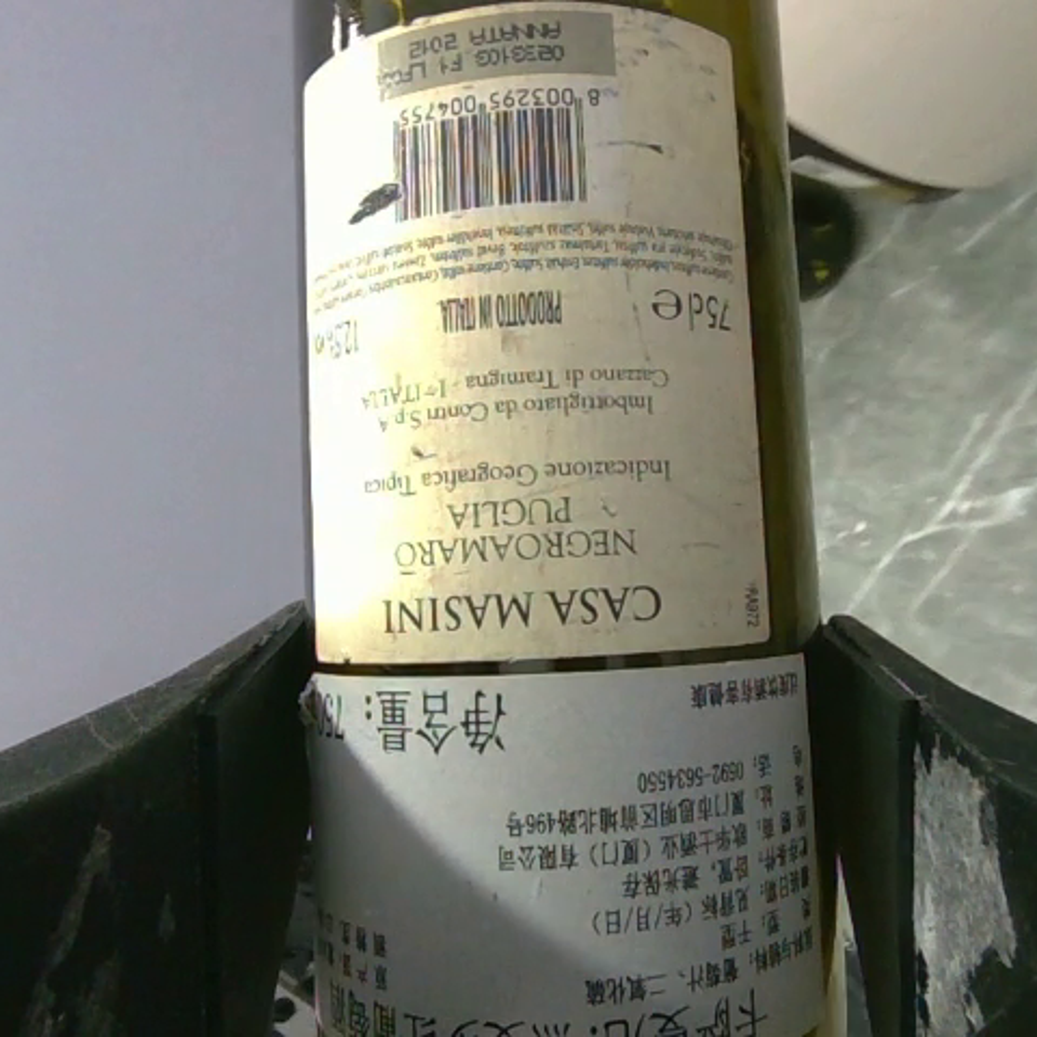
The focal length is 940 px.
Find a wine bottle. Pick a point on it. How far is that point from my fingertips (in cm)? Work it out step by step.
Where the fingertips would meet: at (581, 632), depth ≈ 14.9 cm
Wine bottle: at (577, 865), depth ≈ 9.8 cm
Forward = object depth - fingertip depth = 9.8 - 14.9 = -5.1 cm
Right of the fingertips ≈ 0.2 cm
Down from the fingertips ≈ 1.8 cm
Straight-line distance = √(forward² + right² + down²) = √((-5.1)² + 0.2² + 1.8²) = 5.4 cm
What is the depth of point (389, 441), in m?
0.11
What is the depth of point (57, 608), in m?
0.64
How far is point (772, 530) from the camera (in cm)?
11.2
